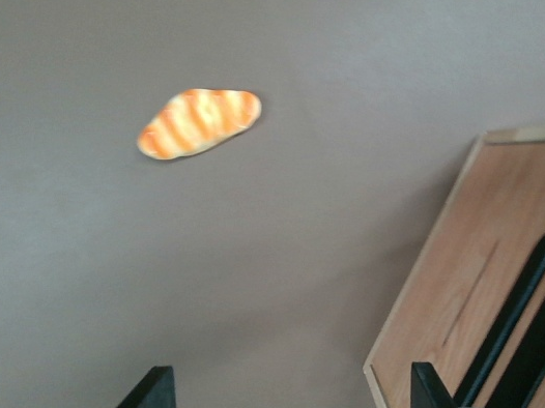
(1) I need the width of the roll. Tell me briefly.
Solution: Looks like 6.3 cm.
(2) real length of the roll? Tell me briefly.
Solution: 13.3 cm.
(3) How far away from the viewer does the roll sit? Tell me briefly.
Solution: The roll sits about 42.4 cm away.
